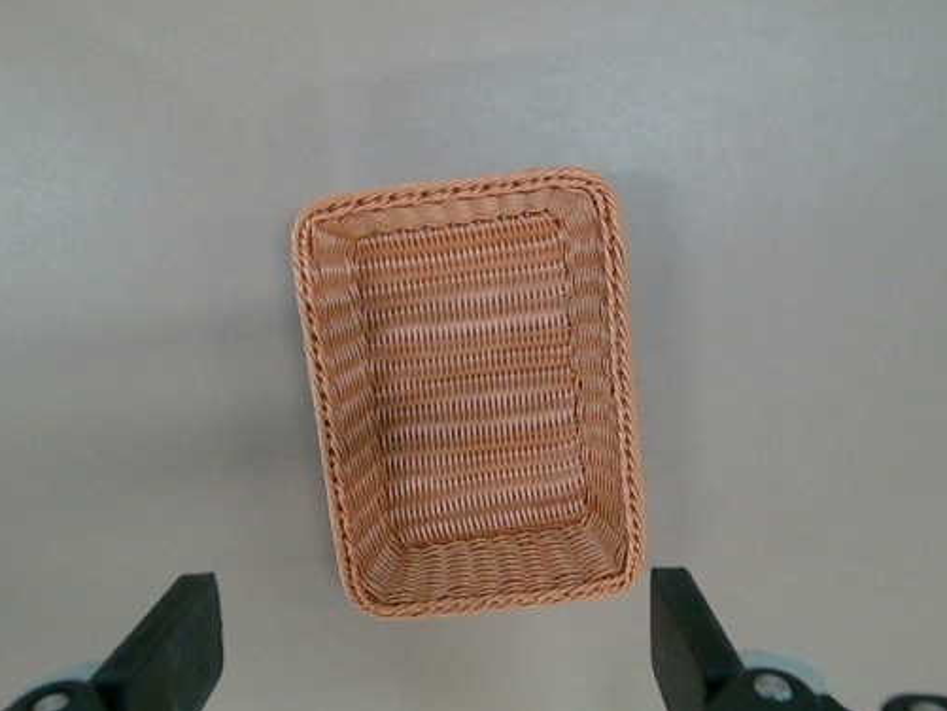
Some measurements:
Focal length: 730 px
Should the gripper go up or down in the onboard camera view so it's aimed squarely at the basket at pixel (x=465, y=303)? Up.
How far ahead, along the approach direction, is the basket from the gripper fingers, in mm? 437 mm.
